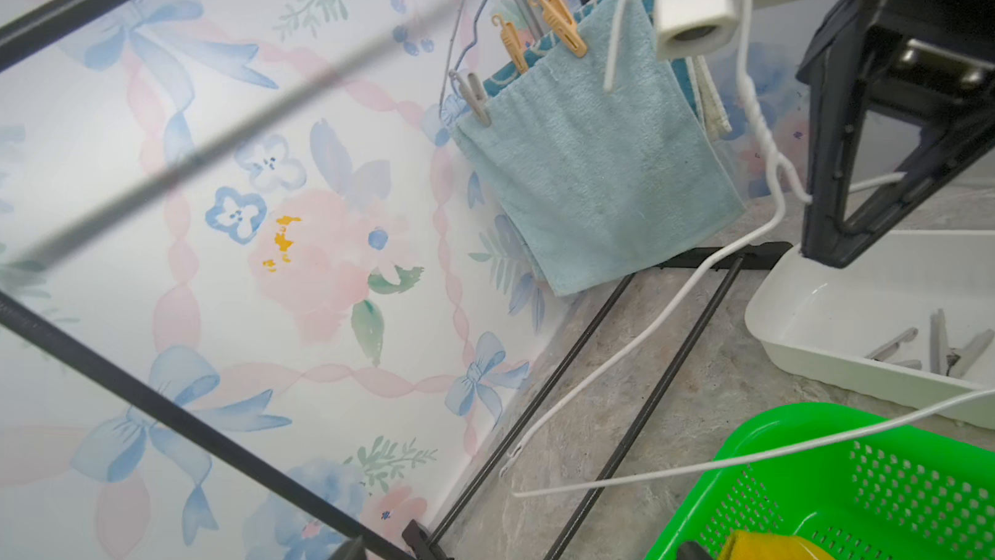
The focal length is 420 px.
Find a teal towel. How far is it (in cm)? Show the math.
Pixel: (601, 169)
Edge pixels: (540, 60), (657, 263)
Apparent span = sqrt((657 - 540)**2 + (263 - 60)**2) = 234 px
Actual span ~ 28.8 cm
Depth = focal length * actual span / apparent span = 420 * 28.8 / 234 = 51.7 cm
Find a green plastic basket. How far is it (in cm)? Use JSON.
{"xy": [947, 522], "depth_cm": 27.6}
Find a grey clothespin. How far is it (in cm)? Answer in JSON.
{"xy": [470, 87], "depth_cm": 53.2}
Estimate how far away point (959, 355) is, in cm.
37.1
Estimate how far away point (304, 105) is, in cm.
54.2
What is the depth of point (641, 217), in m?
0.551
